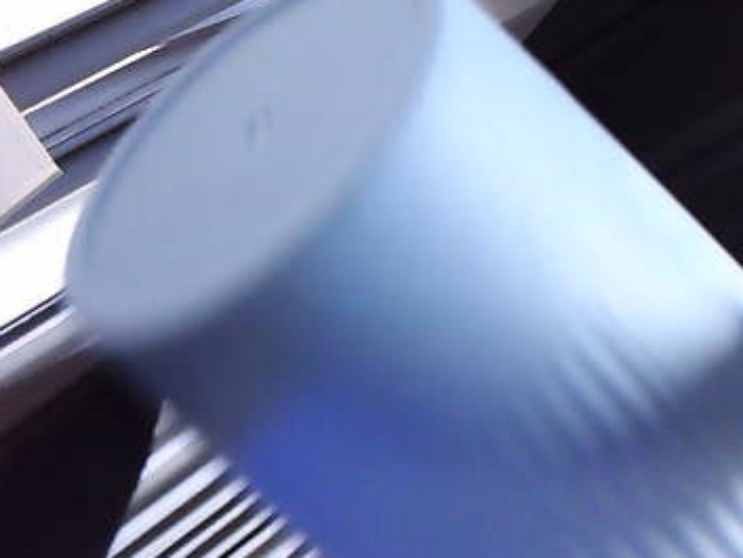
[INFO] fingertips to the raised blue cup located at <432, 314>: 31 mm
